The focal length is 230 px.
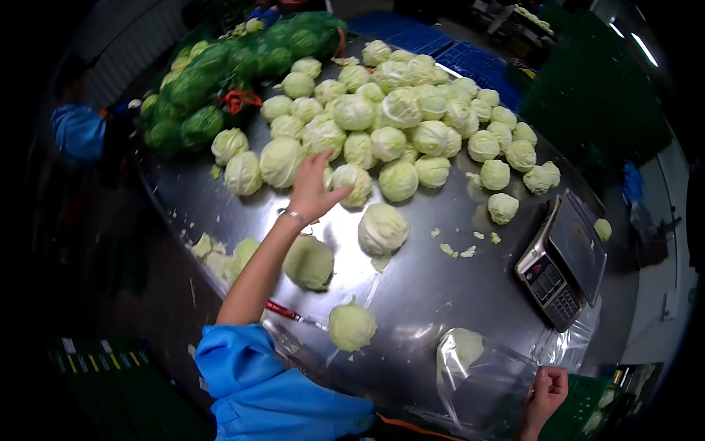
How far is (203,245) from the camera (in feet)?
1.647

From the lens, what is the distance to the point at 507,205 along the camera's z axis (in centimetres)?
51.4

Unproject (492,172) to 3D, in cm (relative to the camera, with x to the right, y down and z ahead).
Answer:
(36.9, -12.3, 55.5)

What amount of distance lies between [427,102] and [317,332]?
62.0cm

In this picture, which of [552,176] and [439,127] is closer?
[439,127]

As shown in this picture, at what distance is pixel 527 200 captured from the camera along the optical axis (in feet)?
2.085

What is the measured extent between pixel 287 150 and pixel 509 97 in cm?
230.3

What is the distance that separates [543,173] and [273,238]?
2.636 ft

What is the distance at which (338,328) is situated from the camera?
404 millimetres

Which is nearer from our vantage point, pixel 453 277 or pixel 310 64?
pixel 453 277

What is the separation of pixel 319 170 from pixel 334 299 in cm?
31.1

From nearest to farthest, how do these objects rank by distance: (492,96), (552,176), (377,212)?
(377,212) → (552,176) → (492,96)

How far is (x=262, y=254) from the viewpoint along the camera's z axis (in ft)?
0.941

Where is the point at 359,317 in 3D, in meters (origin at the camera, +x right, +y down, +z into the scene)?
(-0.005, 0.198, 0.415)

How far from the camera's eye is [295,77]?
604 millimetres

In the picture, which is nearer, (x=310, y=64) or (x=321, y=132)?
(x=321, y=132)

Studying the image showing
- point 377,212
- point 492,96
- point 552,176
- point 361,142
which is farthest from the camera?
point 492,96

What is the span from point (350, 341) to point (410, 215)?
0.339 meters

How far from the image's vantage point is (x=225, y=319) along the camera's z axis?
24.5 cm

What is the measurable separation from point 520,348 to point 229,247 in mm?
880

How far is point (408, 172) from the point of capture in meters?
0.508

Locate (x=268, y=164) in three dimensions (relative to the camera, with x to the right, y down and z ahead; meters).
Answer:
(-0.216, -0.122, 0.484)

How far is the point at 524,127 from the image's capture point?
2.050 ft
